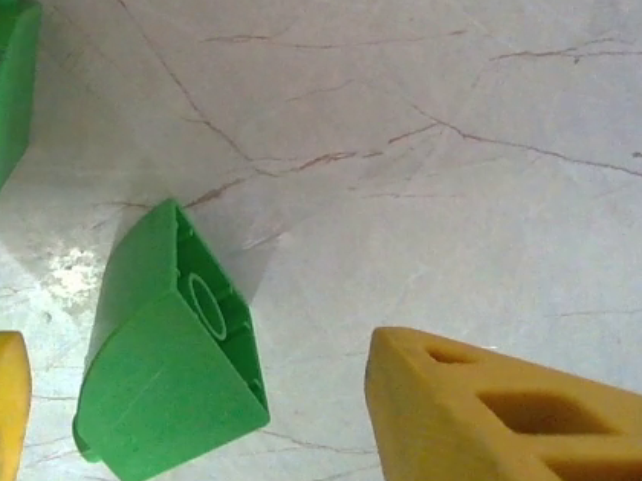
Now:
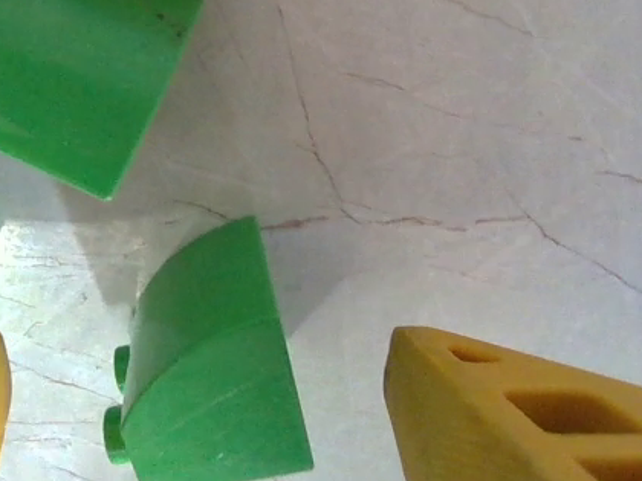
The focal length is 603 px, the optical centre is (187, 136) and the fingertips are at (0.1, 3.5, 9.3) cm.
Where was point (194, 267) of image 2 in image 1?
[123, 262]
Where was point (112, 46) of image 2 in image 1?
out of view
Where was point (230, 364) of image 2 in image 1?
[149, 344]
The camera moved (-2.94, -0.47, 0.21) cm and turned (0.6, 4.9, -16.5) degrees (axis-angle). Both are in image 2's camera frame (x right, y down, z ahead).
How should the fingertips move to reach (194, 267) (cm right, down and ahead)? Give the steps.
In image 1: (123, 262)
Lens distortion: small
With the camera's turn undone = (123, 262) rotated by (-0.6, -4.9, 16.5) degrees = (36, 239)
Shift in x = 36 - 194 = -158 px
Pixels from centre = 36 - 187 = -151 px
Depth = (focal length * move right - pixels from centre * move ahead) / shift = (603 * (-2.94) - (-151) * 0.21) / (-158) = (-1772.82 - (-31.71)) / (-158) = -1741.11 / (-158) = 11.0 cm
Right of the camera = (x - centre x) * depth / focal length = (194 - 187) * 11.0 / 603 = 0.1 cm
Down from the camera = (y - centre y) * depth / focal length = (267 - 136) * 11.0 / 603 = 2.4 cm
From the fingertips = (right, down, depth) - fingertips = (0.1, 2.4, 11.0) - (0.1, 3.5, 9.3) = (0.0, -1.1, 1.7) cm
Between the fingers? no
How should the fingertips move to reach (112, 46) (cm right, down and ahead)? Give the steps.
In image 1: out of view, so can't triangulate
Depth by eye ~ 7.9 cm
Right of the camera = (x - centre x) * depth / focal length = (112 - 187) * 7.9 / 603 = -1.0 cm
Down from the camera = (y - centre y) * depth / focal length = (46 - 136) * 7.9 / 603 = -1.2 cm
From the fingertips = (right, down, depth) - fingertips = (-1.0, -1.2, 7.9) - (0.1, 3.5, 9.3) = (-1.1, -4.7, -1.4) cm
Between the fingers? no
